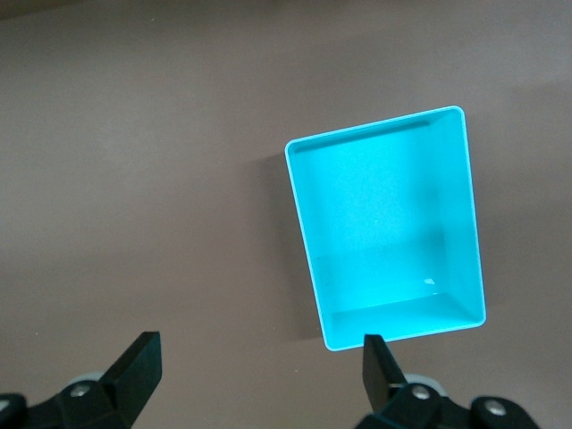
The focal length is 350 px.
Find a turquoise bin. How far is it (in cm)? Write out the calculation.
Location: (382, 188)
Endpoints: (306, 248), (475, 214)
Size in pixels = √((475 − 306)² + (248 − 214)²) = 172 px
Physical size ≈ 26.2 cm
Distance = focal length × physical size ÷ size in pixels = 350 × 26.2 ÷ 172 = 53.3 cm
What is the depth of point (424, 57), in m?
0.533
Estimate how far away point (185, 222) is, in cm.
59.6
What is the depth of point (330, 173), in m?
0.569
